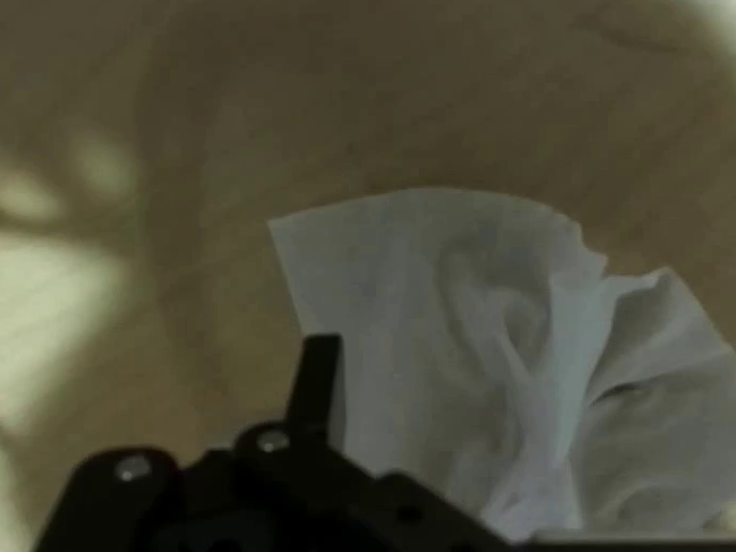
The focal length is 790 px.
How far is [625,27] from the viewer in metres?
0.165

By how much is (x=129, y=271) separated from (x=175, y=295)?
1.2cm

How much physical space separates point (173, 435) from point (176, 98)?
86mm

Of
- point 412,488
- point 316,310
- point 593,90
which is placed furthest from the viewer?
point 316,310

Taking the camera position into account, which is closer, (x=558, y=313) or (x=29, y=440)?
(x=558, y=313)

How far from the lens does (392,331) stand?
190mm

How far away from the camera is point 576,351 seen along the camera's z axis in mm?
181

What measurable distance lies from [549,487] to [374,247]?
0.245 ft

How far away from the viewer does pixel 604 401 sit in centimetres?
19.0

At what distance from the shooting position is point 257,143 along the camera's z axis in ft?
0.594

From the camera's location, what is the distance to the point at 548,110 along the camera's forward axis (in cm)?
17.2

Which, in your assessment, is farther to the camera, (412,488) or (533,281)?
(533,281)

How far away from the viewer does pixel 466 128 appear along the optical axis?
17.5 cm

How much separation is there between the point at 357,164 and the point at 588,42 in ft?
0.186

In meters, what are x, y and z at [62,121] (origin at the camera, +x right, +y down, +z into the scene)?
(-0.069, -0.035, 0.185)

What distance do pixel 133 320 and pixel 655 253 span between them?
0.415 feet

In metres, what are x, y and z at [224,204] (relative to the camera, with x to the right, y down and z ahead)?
(-0.033, -0.017, 0.186)

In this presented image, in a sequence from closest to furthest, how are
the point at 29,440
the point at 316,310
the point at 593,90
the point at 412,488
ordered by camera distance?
1. the point at 412,488
2. the point at 593,90
3. the point at 316,310
4. the point at 29,440

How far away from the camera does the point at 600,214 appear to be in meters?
0.177

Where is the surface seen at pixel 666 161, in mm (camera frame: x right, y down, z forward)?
(66, -25, 172)

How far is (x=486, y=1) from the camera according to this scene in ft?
0.546

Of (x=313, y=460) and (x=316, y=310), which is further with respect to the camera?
(x=316, y=310)

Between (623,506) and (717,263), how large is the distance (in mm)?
67
